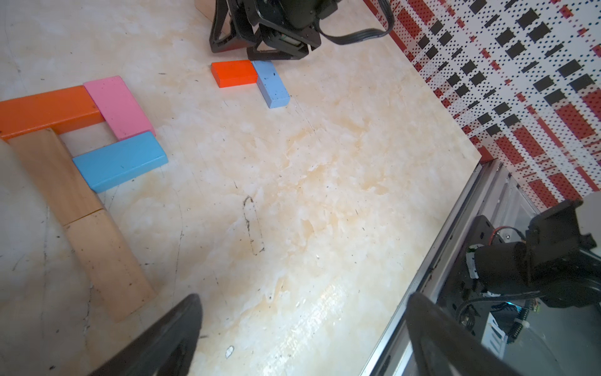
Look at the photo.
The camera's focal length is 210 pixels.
the pink block located at (117, 105) distance along gripper axis: 14 cm
EE-frame delta to the orange block located at (232, 73): 9 cm to the left, then 9 cm up, then 23 cm forward
fingertip-to-blue block located at (117, 162) lateral offset: 16 cm to the left
the pink block located at (117, 105) sideways distance from gripper: 17 cm to the left
